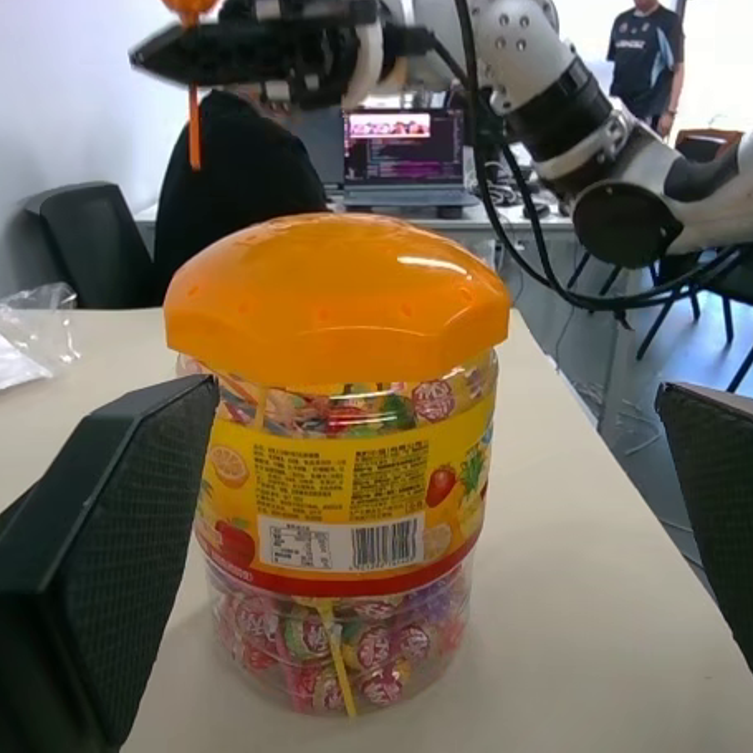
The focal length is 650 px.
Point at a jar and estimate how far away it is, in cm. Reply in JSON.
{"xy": [340, 457], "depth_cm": 22.6}
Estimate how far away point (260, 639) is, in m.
0.277
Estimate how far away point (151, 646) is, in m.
0.075
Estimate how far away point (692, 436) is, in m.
0.094
